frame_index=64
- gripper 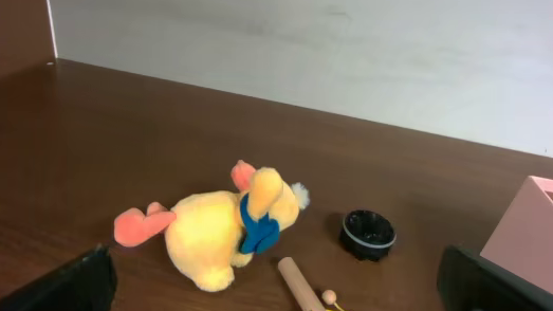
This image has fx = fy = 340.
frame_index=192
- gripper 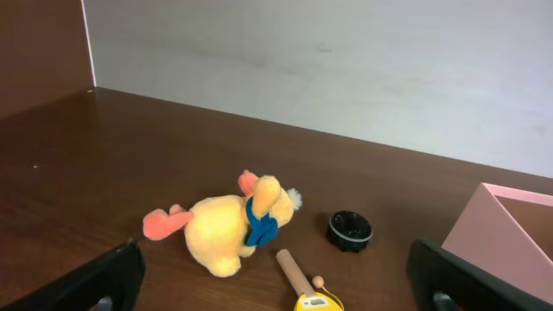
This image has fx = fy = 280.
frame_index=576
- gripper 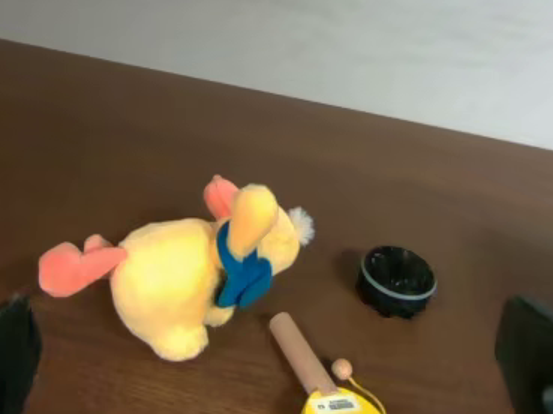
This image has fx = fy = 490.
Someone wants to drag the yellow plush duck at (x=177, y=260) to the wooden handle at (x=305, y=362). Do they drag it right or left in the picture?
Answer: right
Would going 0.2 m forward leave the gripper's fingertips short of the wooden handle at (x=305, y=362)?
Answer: No.
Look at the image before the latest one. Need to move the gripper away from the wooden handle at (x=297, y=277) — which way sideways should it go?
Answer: left
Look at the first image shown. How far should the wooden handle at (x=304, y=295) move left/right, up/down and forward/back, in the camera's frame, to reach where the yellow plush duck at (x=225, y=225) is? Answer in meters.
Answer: left by 0.062, up by 0.057, back by 0.006
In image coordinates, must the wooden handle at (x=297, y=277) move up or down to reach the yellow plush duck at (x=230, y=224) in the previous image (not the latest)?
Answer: up
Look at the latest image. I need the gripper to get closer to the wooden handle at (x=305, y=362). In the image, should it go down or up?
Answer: down
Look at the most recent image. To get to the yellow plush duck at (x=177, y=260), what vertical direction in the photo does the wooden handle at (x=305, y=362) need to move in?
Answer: up
